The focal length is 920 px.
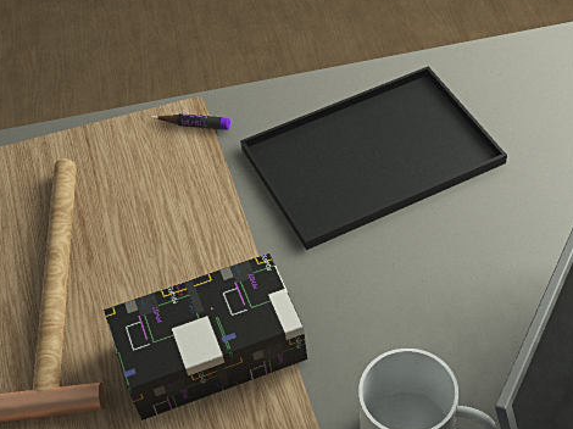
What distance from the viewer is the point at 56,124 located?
115.7cm

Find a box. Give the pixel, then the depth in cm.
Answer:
(206, 335), 86.7 cm

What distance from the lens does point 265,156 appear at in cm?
109.0

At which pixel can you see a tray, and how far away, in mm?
[371,155], 1077 mm

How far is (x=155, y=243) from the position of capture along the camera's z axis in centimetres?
102.4

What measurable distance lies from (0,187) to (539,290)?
62.4 cm

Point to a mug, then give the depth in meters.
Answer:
(413, 406), 0.865 meters

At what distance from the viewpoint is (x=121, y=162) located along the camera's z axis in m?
1.11

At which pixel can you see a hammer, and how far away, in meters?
(51, 326), 0.934 meters

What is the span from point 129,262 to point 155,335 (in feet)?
0.52

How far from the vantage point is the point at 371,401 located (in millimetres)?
856

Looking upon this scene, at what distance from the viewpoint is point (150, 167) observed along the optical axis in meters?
1.10

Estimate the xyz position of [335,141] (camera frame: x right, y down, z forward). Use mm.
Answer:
(58, -85, 1095)

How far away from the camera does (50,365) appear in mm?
906

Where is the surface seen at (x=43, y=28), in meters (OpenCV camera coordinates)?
(-0.689, -0.526, 2.684)

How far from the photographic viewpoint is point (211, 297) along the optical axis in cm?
89.5
